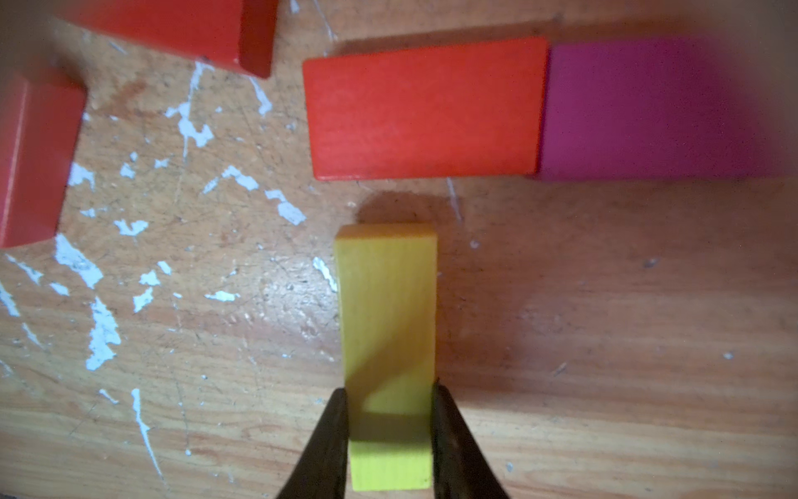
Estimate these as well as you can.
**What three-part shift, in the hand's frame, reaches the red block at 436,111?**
right 1.0 cm, up 8.4 cm, forward 1.3 cm

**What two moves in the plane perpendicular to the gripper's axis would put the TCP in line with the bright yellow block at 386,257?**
left 0.2 cm, up 5.0 cm

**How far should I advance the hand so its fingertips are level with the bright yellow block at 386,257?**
0.6 cm

